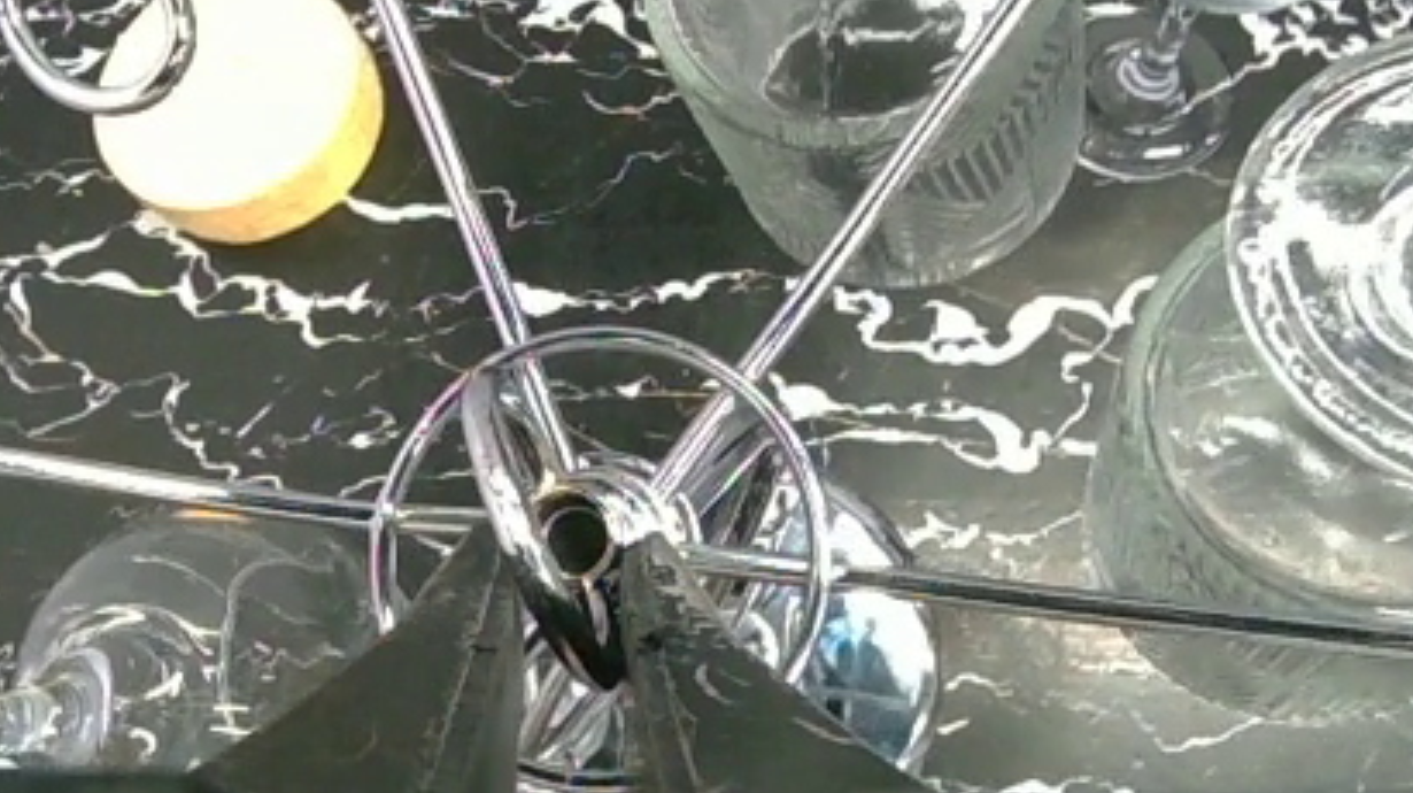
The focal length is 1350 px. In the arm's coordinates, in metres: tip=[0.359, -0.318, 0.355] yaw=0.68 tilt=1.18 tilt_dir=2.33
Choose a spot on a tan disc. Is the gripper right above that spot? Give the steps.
Tan disc: at (263, 136)
Where the gripper would land: (570, 566)
Offset right in the picture ≈ -0.173 m
Offset up in the picture ≈ 0.218 m
Picture right, in the arm's axes = (cos(yaw), sin(yaw)) = (cos(0.68), sin(0.68)) = (0.778, 0.629)
Picture up, in the arm's axes = (-sin(yaw), cos(yaw)) = (-0.629, 0.778)
Move = offset right · picture right + offset up · picture up = -0.173 · (0.778, 0.629) + 0.218 · (-0.629, 0.778) = (-0.272, 0.061) m
Target = tip + move = (0.359, -0.318) + (-0.272, 0.061) = (0.087, -0.257) m
Distance to move = √((-0.272)² + 0.061²) = 0.279 m
Lined up (within 0.02 m)? 0.279 ≥ 0.02, so no
